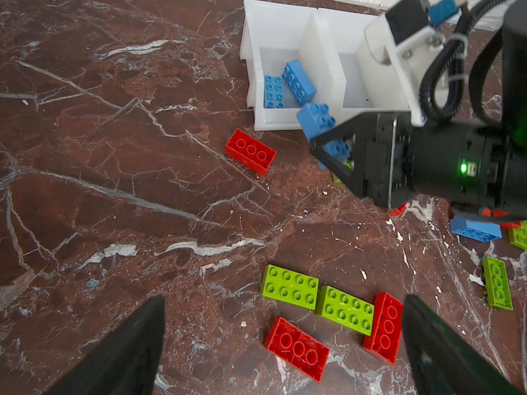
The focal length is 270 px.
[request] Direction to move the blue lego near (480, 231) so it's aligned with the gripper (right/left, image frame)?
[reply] left
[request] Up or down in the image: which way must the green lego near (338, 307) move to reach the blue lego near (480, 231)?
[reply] up
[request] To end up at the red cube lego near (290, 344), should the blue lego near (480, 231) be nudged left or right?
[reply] left
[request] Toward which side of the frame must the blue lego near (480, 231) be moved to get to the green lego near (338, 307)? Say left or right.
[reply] left
